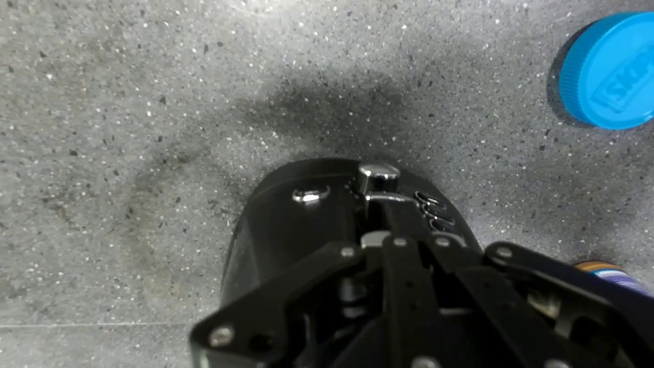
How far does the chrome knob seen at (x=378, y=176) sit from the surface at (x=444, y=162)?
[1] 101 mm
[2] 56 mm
[1]
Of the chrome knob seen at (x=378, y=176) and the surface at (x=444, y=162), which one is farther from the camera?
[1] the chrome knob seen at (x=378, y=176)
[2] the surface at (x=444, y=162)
[2]
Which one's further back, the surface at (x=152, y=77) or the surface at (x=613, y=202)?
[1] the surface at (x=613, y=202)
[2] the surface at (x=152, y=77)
[1]
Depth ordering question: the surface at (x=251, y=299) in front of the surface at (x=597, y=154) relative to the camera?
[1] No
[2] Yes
[2]
